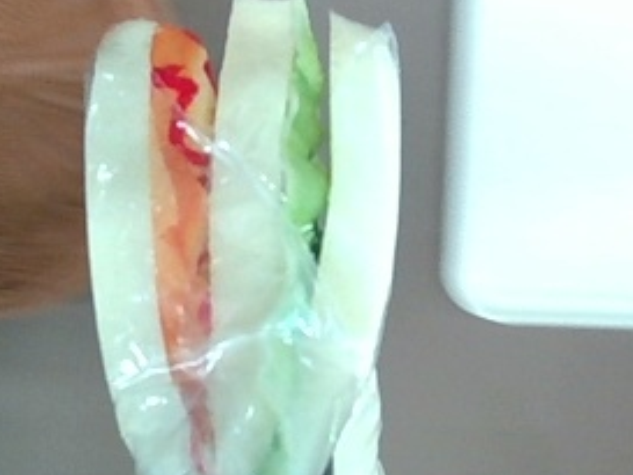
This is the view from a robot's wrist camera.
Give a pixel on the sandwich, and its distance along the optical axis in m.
(249, 242), 0.139 m
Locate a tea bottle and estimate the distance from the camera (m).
not found
